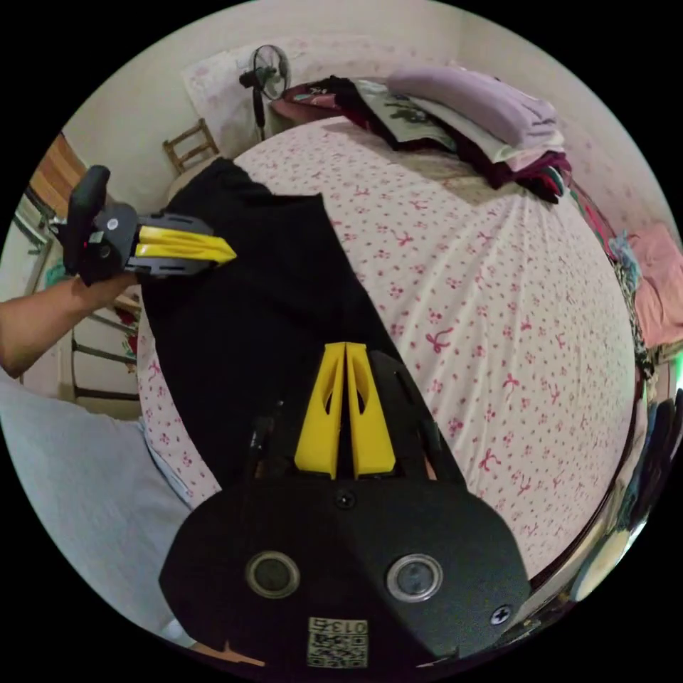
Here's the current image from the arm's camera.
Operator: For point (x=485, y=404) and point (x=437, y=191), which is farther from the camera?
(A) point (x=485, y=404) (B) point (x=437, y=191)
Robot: (B) point (x=437, y=191)
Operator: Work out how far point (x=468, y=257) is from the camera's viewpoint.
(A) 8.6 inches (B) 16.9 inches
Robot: (A) 8.6 inches
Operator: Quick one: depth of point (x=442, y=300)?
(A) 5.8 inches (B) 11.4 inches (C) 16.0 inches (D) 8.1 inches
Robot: (D) 8.1 inches
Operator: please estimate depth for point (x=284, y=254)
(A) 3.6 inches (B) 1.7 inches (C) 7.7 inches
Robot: (C) 7.7 inches
